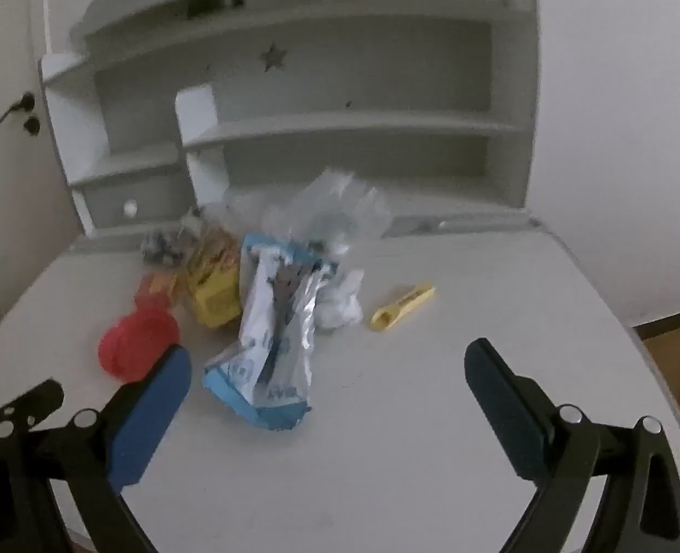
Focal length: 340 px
The spot at pixel 363,41: more than 0.21 m from the lens or not? Answer: yes
depth check: the spot at pixel 426,357 vs the spot at pixel 480,465, which is farther Answer: the spot at pixel 426,357
Tell me which of the spot at pixel 475,520 and the spot at pixel 171,157 is more distant from the lens. Answer: the spot at pixel 171,157
If I'm looking through this camera, how far away is the spot at pixel 220,52 in metres? Answer: 0.43 m
camera to the spot at pixel 127,60 distance pls
Use metres. Answer: 0.42 m
